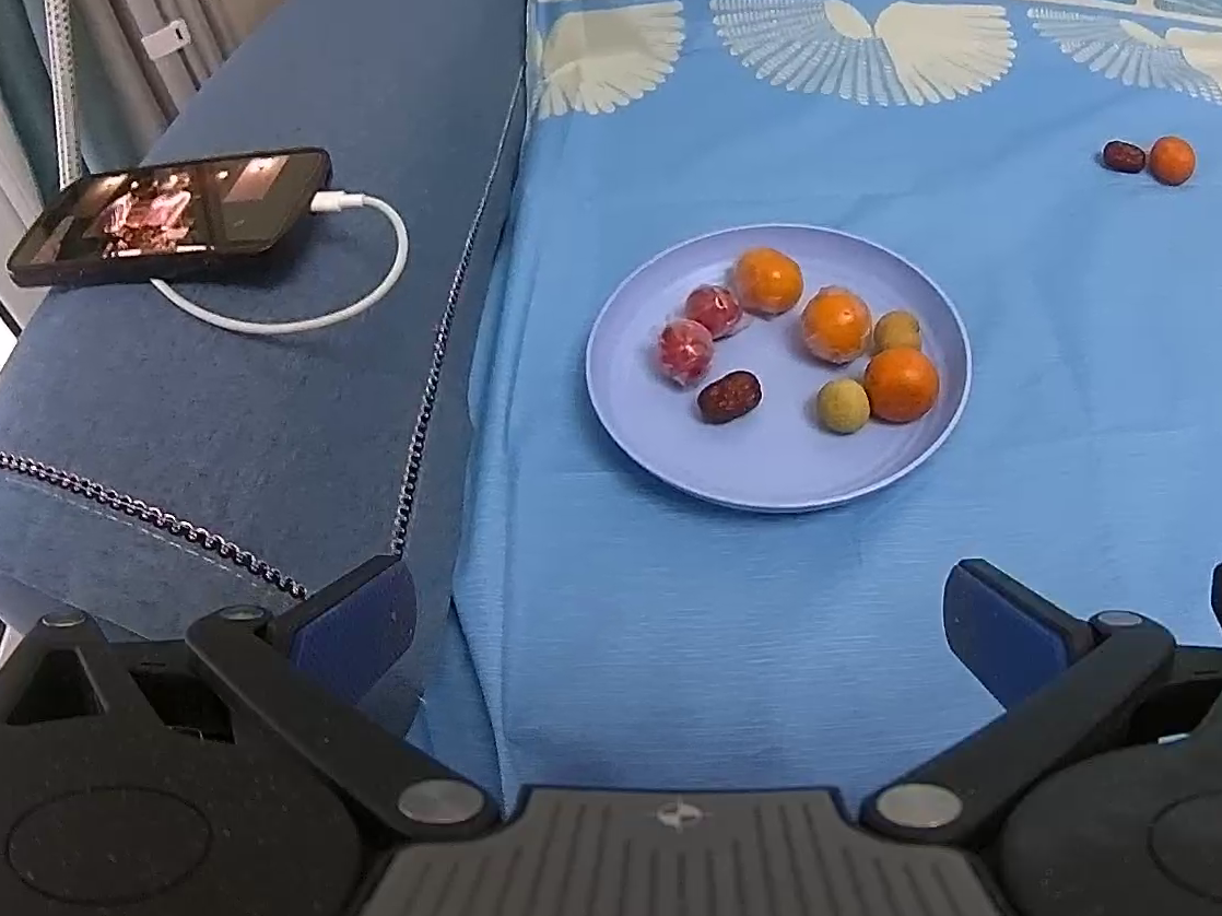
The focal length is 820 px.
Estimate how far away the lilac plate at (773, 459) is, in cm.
42.8
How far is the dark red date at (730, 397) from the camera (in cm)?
40.4
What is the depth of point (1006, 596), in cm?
11.6
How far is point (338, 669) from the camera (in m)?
0.105
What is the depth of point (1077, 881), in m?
0.047
